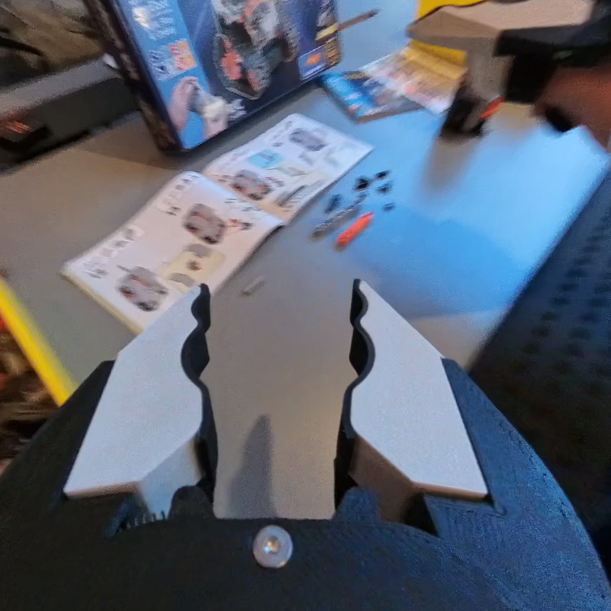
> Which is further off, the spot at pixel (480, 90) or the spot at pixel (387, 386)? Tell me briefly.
The spot at pixel (480, 90) is further away.
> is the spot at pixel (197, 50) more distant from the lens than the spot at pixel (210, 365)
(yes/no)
yes
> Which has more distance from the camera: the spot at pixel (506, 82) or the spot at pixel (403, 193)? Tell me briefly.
The spot at pixel (403, 193) is the more distant one.
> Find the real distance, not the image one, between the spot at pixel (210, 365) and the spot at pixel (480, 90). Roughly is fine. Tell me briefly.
My estimate is 29 centimeters.
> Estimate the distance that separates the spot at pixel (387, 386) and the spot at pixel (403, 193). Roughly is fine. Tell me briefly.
The distance is about 36 centimeters.
